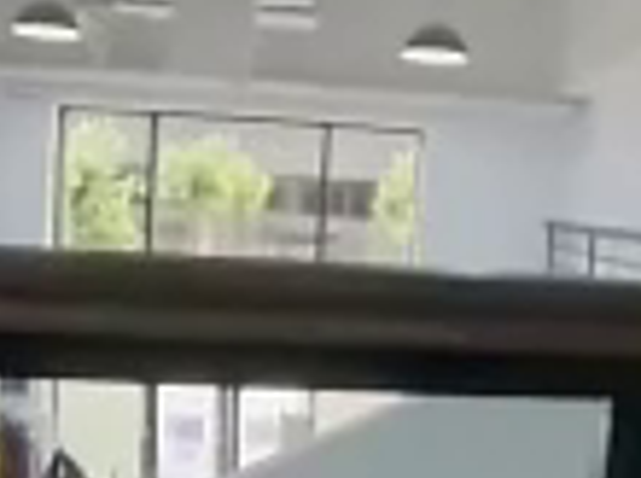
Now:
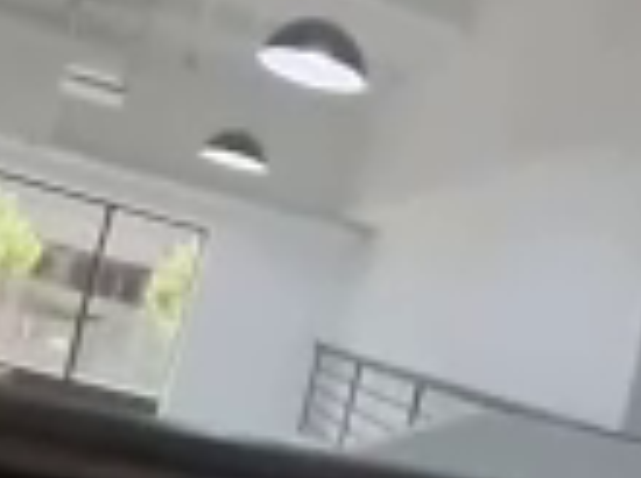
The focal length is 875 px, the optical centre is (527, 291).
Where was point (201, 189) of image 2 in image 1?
[410, 92]
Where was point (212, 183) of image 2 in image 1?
[420, 84]
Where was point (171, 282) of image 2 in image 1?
[398, 190]
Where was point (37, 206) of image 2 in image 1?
[258, 141]
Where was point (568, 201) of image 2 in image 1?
out of view
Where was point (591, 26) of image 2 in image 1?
out of view
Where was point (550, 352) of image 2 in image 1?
out of view
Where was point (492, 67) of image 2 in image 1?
out of view
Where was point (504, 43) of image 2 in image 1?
out of view
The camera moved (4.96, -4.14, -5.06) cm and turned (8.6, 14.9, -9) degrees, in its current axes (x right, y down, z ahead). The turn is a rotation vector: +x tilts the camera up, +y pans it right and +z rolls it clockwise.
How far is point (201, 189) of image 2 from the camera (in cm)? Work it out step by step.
Match in image 1: (410, 92)
Lens distortion: too large to triangulate
Depth by eye ≈ 535.8 cm
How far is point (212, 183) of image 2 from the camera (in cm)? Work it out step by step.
Match in image 1: (420, 84)
Lens distortion: too large to triangulate
Depth by eye ≈ 537.8 cm
